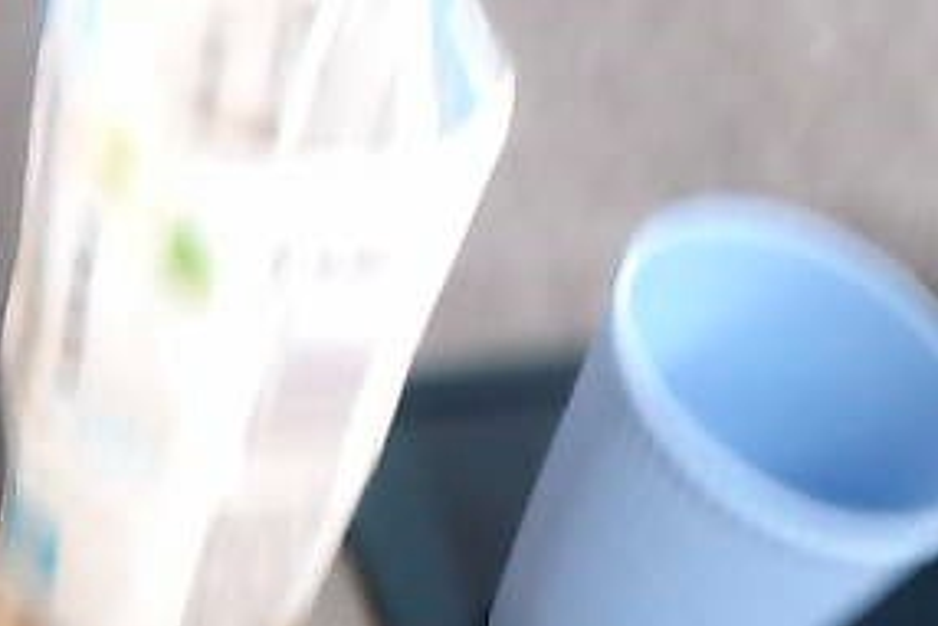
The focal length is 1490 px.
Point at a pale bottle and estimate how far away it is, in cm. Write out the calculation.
Position in the image: (244, 293)
Opposite edges: (20, 238), (436, 292)
Span in the image = √((436 − 20)² + (292 − 238)²) = 419 px
Real span ≈ 6.1 cm
Depth = focal length × real span / span in the image = 1490 × 6.1 / 419 = 21.7 cm
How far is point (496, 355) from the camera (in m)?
0.442
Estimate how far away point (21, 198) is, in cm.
41.7
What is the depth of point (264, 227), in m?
0.192
